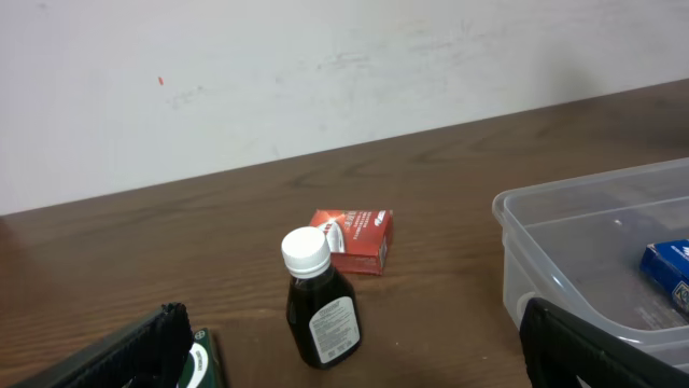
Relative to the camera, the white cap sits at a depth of 8.8 inches.
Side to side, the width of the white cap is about 1.1 inches.
